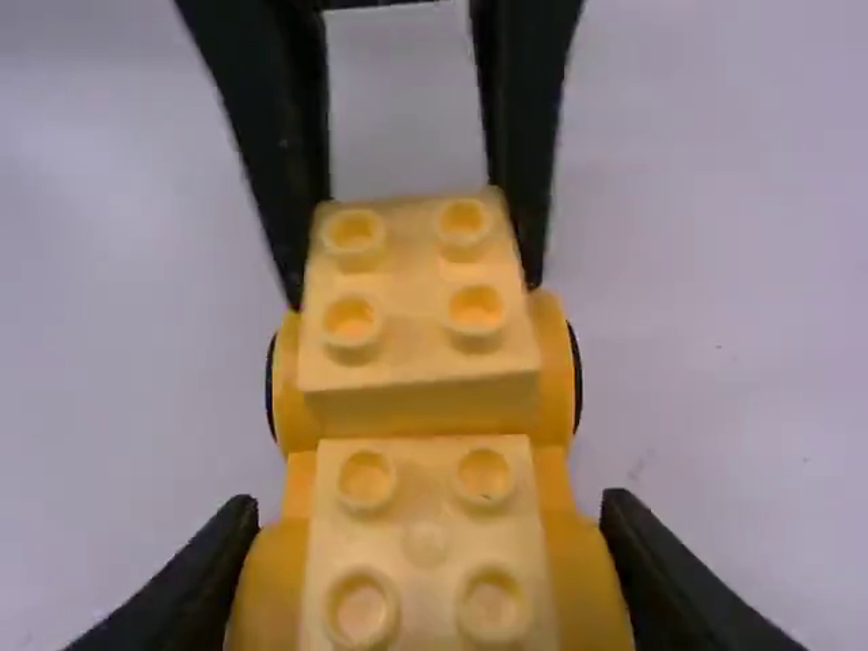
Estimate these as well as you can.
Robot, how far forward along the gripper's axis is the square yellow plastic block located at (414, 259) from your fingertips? The square yellow plastic block located at (414, 259) is 0.4in ahead.
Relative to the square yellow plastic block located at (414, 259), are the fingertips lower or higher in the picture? In the picture, the fingertips appear lower than the square yellow plastic block located at (414, 259).
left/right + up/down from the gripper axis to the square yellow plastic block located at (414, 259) In the gripper frame, pointing the fingers straight at the square yellow plastic block located at (414, 259) calls for a shift of 0.2in left and 1.8in up.
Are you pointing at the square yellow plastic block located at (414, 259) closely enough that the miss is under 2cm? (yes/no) no
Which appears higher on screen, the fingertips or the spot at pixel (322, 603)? The fingertips are higher in the picture.
